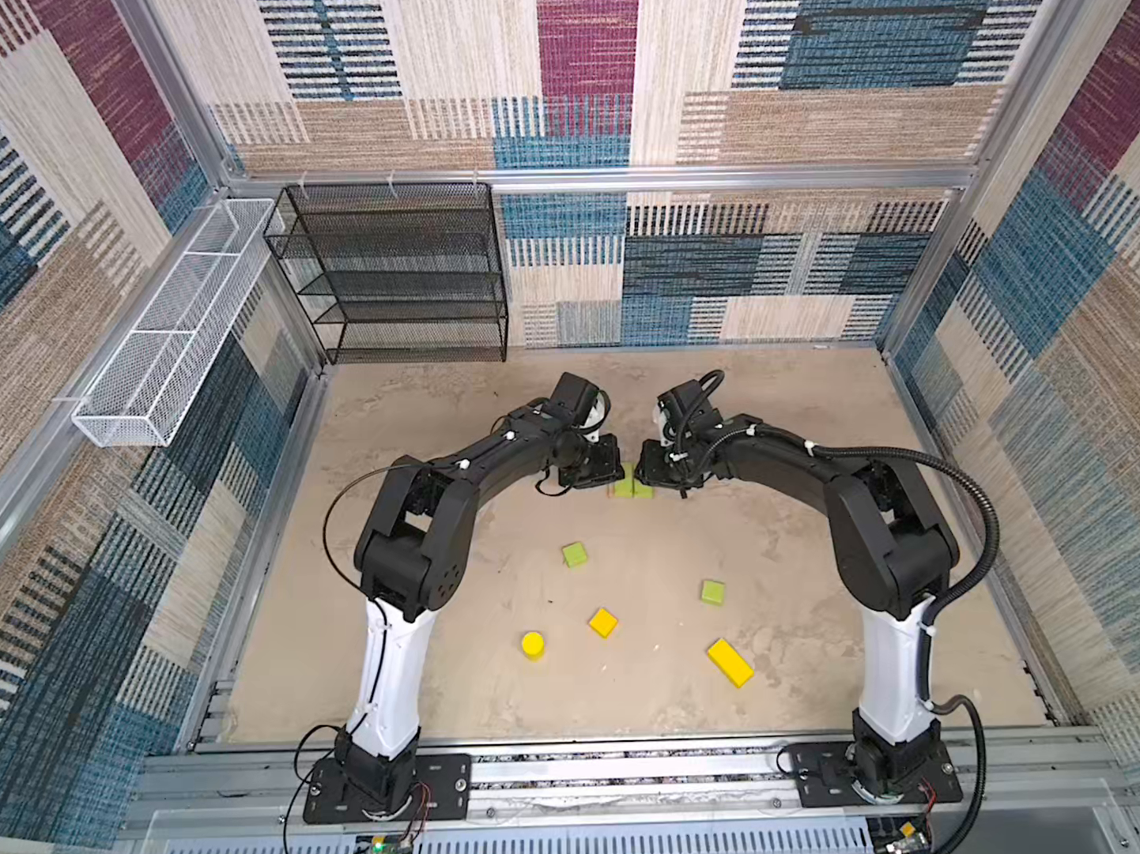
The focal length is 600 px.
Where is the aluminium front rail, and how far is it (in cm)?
(1058, 799), 73.9 cm
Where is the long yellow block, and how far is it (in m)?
(722, 653), 0.846 m
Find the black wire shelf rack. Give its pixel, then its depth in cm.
(383, 275), 112.6 cm
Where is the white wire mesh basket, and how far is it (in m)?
(156, 362), 0.753 m
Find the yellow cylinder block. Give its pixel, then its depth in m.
(534, 646), 0.835 m
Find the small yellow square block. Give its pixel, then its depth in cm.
(603, 622), 87.3 cm
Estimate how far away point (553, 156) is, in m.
0.946
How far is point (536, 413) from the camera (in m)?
0.770
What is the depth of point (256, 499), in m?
1.051
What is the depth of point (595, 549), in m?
0.946
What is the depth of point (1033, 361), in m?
0.875
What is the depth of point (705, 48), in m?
0.822
